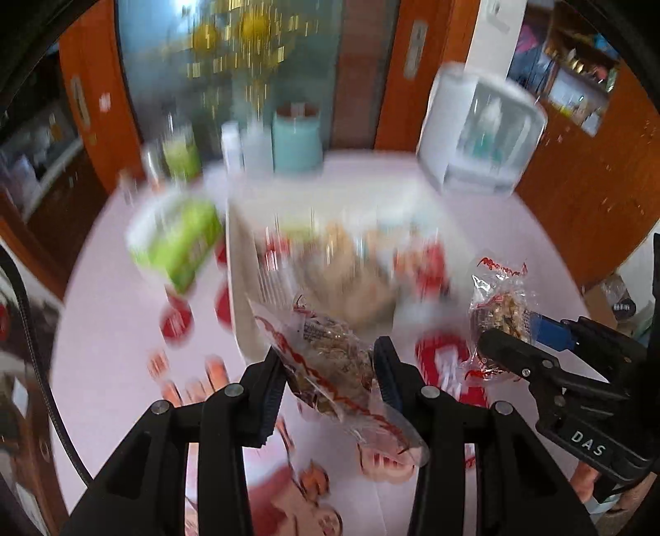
(1) Give me the range from the camera to the white appliance at x=478, y=128. Report lengths in cm.
Solution: Approximately 39.1 cm
(2) Give me the range from the camera to point x=167, y=322. Report lengths in cm.
Solution: Approximately 30.9 cm
(3) Give me the range from the camera to point x=481, y=227. Report lengths in cm.
Solution: Approximately 46.5 cm
(4) Give me the range from the camera to point x=143, y=324. Report lengths in cm.
Solution: Approximately 30.2 cm
(5) Give me the range from the camera to point x=378, y=230. Report lengths in cm.
Solution: Approximately 34.5 cm
